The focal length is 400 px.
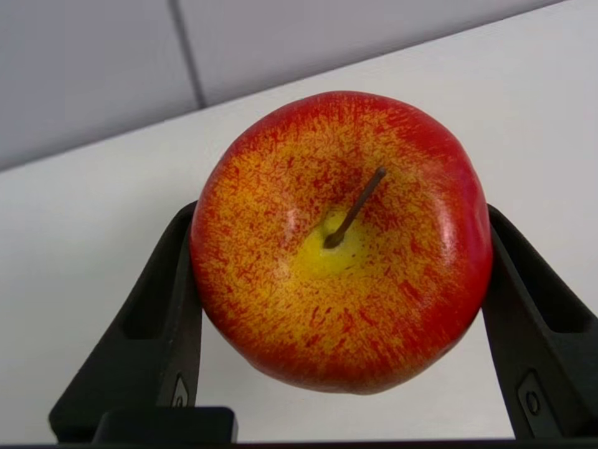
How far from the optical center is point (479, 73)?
0.310m

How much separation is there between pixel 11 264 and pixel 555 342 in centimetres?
27.2

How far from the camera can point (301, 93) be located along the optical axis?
296mm

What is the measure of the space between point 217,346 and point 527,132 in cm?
26.1

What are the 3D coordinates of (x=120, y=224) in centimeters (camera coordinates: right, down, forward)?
(-11.0, 0.0, 25.0)

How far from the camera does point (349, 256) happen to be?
0.085 meters

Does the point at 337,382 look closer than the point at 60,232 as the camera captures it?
Yes

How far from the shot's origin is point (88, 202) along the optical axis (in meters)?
0.255

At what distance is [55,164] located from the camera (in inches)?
10.43

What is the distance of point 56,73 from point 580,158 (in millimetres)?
341

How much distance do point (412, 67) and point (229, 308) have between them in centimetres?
28.3

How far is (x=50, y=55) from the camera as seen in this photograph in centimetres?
21.2

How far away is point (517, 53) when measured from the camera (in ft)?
1.053

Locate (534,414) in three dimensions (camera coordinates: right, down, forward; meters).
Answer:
(0.046, 0.037, 0.076)

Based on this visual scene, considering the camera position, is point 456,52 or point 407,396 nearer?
point 407,396

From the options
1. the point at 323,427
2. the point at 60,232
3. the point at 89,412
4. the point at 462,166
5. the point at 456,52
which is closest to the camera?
the point at 89,412

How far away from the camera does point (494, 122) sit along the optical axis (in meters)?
0.292

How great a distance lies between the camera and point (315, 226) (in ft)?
0.286

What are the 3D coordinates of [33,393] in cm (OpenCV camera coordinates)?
(-13.9, 8.8, 21.1)

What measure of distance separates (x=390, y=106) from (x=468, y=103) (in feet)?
0.788

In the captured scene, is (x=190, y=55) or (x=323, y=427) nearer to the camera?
(x=323, y=427)

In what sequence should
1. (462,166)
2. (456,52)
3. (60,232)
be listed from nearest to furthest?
1. (462,166)
2. (60,232)
3. (456,52)

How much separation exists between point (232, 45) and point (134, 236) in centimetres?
13.3
